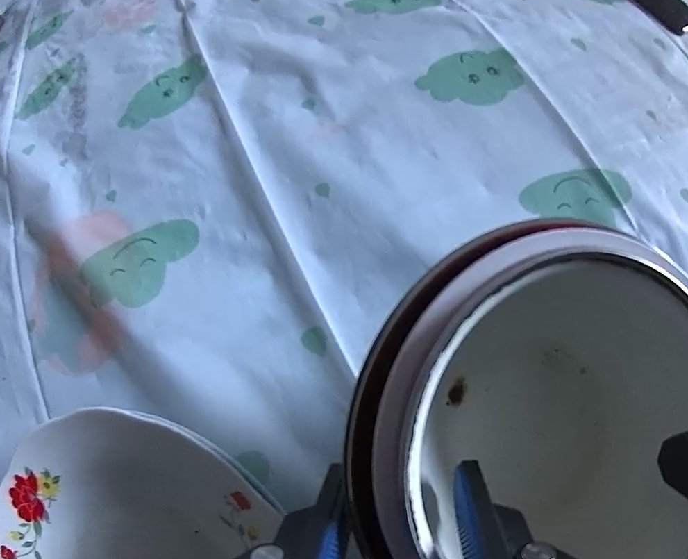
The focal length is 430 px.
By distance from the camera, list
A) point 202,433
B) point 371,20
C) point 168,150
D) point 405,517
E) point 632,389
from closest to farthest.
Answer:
1. point 405,517
2. point 632,389
3. point 202,433
4. point 168,150
5. point 371,20

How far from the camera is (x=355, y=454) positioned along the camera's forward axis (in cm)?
9.2

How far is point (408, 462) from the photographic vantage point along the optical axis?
8.6 cm

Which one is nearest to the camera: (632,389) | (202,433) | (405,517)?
(405,517)

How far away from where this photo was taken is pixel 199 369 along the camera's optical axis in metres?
0.185

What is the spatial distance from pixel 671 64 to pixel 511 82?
6.45 inches

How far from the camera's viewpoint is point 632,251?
0.094m

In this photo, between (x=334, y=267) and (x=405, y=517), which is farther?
(x=334, y=267)

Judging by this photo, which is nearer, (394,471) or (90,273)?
(394,471)

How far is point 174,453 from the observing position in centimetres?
13.9

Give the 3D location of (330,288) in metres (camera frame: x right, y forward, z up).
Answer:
(-0.006, 0.192, -0.004)

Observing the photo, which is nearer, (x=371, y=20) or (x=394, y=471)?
(x=394, y=471)

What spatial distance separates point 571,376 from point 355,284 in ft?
0.331

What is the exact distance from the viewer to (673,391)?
0.102m

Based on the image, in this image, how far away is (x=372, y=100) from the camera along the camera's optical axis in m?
0.225

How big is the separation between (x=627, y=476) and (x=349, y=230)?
0.157 m

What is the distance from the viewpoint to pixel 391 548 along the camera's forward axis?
8.3cm

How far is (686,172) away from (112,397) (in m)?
0.357

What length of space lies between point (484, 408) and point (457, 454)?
0.018 meters

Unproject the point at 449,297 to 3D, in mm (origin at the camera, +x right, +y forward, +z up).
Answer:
(24, 95, -4)

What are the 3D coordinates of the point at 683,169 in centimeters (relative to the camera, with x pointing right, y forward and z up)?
(20.9, 20.2, 8.4)

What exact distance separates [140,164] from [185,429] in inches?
6.00

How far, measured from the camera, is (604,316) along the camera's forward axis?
0.374 feet
